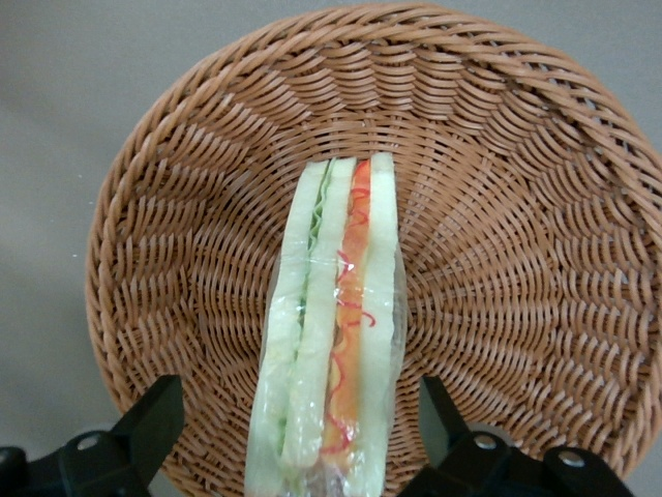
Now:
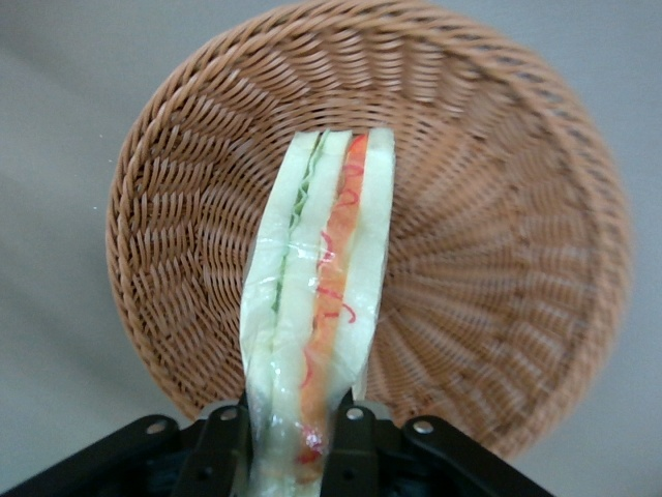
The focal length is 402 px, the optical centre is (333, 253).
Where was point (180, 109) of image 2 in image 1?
[168, 140]
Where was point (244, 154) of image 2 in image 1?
[241, 188]
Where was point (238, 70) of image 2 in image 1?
[232, 94]
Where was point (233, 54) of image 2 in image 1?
[226, 76]
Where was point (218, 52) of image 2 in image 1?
[210, 74]
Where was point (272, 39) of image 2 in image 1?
[270, 57]
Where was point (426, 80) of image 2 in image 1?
[442, 95]
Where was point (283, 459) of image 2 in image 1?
out of view
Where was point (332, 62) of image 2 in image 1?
[336, 81]
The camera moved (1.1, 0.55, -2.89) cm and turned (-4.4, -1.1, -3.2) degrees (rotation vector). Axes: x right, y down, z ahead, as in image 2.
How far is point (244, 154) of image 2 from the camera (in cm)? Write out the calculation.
In image 1: (241, 188)
Lens distortion: small
With the camera's turn undone = (241, 188) rotated by (4.4, 1.1, 3.2) degrees = (252, 151)
Parallax in x = 252 - 244 = 8 px, too small to triangulate
Depth by eye ≈ 25.8 cm
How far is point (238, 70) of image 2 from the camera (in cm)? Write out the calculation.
In image 1: (232, 94)
Lens distortion: small
With the camera's turn undone = (232, 94) rotated by (4.4, 1.1, 3.2) degrees = (247, 53)
Parallax in y = 53 - 70 = -17 px
Pixels from centre = 53 - 253 = -200 px
Depth = (focal length × move down - pixels from centre × move ahead) / parallax = (402 × 0.55 - (-200) × (-2.89)) / (-17) = (221.1 - 578) / (-17) = -356.9 / (-17) = 21.0 cm
